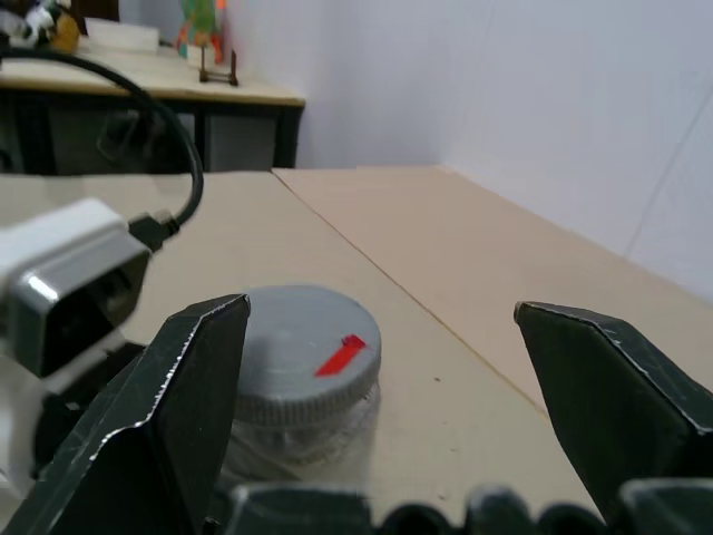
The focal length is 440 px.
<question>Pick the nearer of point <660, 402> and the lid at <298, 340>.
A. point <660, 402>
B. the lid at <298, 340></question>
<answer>A</answer>
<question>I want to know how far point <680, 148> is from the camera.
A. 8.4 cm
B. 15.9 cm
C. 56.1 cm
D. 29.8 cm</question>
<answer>C</answer>
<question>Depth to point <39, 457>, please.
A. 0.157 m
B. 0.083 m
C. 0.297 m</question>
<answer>A</answer>
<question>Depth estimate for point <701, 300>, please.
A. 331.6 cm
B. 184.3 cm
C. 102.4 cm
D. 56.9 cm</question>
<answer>D</answer>
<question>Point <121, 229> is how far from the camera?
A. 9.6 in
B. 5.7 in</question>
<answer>B</answer>
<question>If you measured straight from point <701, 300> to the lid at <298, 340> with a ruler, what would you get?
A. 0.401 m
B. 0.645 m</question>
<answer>B</answer>
